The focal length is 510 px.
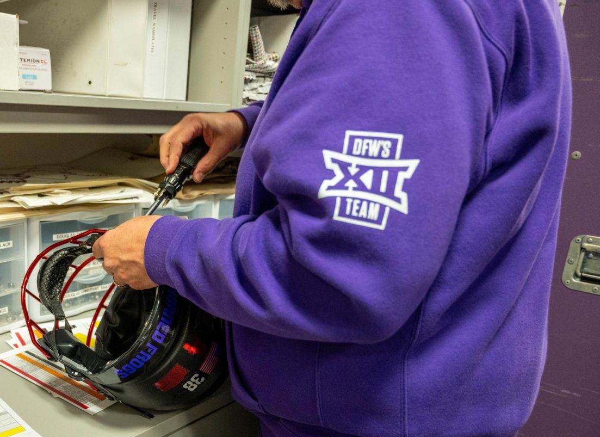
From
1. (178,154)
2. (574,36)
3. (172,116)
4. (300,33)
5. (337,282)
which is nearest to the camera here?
(337,282)

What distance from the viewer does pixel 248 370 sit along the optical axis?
72 cm

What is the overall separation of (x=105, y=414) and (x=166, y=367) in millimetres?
182

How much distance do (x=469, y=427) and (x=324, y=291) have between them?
287 mm

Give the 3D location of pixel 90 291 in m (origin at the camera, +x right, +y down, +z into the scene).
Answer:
(-0.51, 0.18, 1.23)

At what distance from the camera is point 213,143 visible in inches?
41.4

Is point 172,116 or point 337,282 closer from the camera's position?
point 337,282

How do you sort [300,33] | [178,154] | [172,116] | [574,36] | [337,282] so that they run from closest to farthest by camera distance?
1. [337,282]
2. [300,33]
3. [178,154]
4. [172,116]
5. [574,36]

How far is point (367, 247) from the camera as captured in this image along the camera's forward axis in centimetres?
48

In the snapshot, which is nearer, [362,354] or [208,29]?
[362,354]

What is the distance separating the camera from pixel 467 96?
1.59ft

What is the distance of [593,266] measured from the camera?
1.45m

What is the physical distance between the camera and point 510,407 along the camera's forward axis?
66 centimetres

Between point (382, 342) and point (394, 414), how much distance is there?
9 centimetres

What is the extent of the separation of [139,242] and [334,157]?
0.34 meters

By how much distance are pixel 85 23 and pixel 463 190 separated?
100cm

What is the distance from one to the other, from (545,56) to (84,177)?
106 centimetres

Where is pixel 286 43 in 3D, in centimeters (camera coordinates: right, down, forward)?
(-4, -54, 157)

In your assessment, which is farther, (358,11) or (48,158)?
(48,158)

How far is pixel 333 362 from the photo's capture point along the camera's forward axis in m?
0.63

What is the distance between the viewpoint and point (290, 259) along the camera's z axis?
21.2 inches

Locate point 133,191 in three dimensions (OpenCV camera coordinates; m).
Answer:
(-0.40, -0.06, 1.21)

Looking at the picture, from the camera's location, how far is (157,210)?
1277 mm
